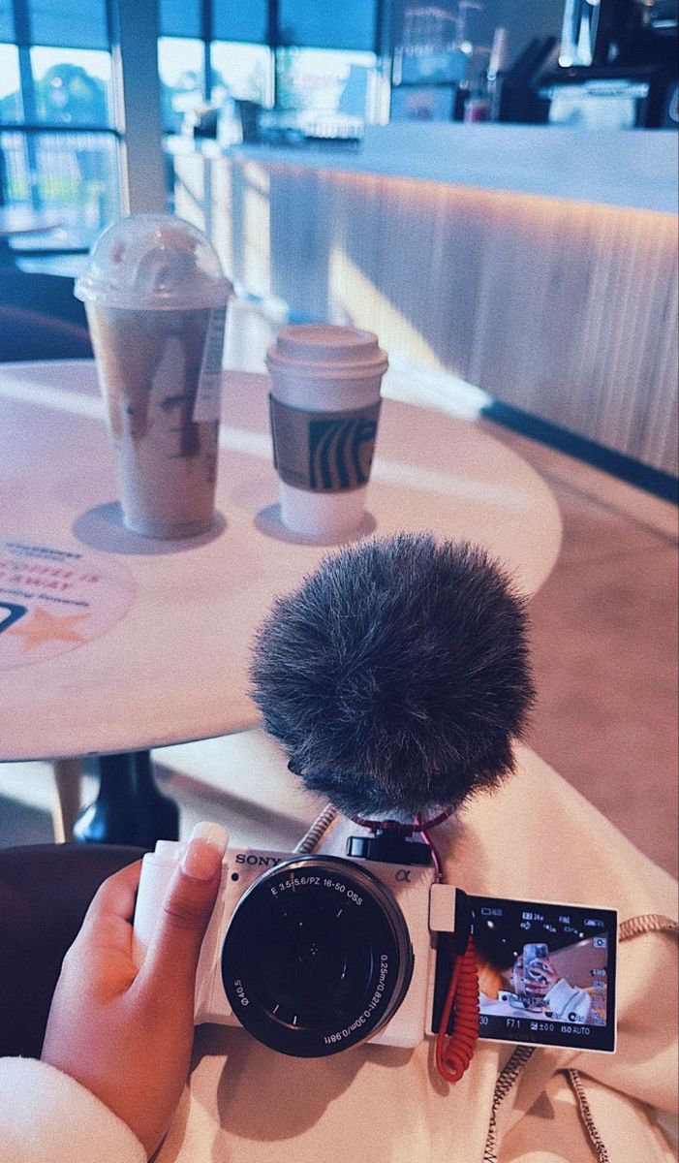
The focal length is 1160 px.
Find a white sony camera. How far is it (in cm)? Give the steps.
Pixel: (320, 943)
Opposite edges: (134, 927), (454, 955)
Apparent size = sqrt((454 - 134)**2 + (955 - 927)**2) = 321 px
Real size ~ 12.4 cm
Distance from the camera = focal length * real size / apparent size = 1160 * 12.4 / 321 = 44.8 cm
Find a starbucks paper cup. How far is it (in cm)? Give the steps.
Pixel: (324, 424)
Opposite edges: (323, 535), (324, 324)
Apparent size = sqrt((324 - 323)**2 + (535 - 324)**2) = 211 px
Real size ~ 11.9 cm
Distance from the camera = focal length * real size / apparent size = 1160 * 11.9 / 211 = 65.4 cm
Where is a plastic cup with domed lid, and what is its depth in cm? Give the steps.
Pixel: (158, 367)
Opposite edges: (146, 214), (172, 537)
Apparent size = sqrt((172 - 146)**2 + (537 - 214)**2) = 324 px
Real size ~ 17.7 cm
Distance from the camera = focal length * real size / apparent size = 1160 * 17.7 / 324 = 63.4 cm
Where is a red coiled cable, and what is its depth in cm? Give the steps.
Pixel: (463, 1019)
Opposite edges: (450, 1082), (470, 936)
Apparent size = sqrt((470 - 450)**2 + (1082 - 936)**2) = 147 px
Real size ~ 5.9 cm
Distance from the camera = focal length * real size / apparent size = 1160 * 5.9 / 147 = 46.6 cm
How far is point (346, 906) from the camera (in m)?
0.44
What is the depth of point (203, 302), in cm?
61.3
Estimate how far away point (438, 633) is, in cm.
42.5
